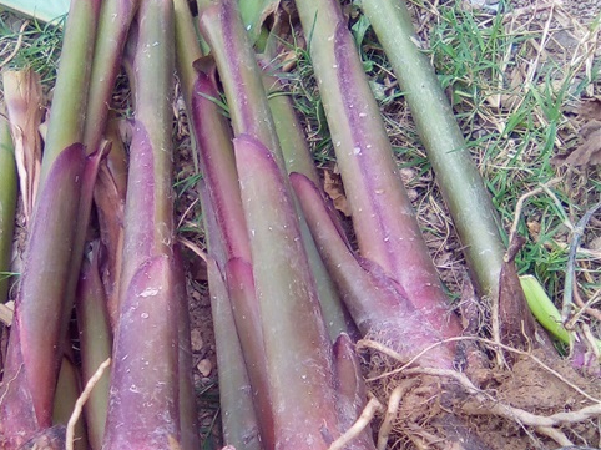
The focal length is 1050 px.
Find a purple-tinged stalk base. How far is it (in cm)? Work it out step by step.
Pixel: (370, 289)
Opposite edges: (291, 177), (435, 367)
Size in pixels = sqrt((435 - 291)^2 + (367 - 177)^2) = 238 px
True size: about 12.1 cm
Distance from the camera = focal length * true size / size in pixels = 1050 * 12.1 / 238 = 53.4 cm
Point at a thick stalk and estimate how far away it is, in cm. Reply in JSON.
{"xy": [142, 299], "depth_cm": 51.7}
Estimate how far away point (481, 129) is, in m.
0.63
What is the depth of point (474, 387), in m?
0.47
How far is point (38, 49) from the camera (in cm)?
70.1
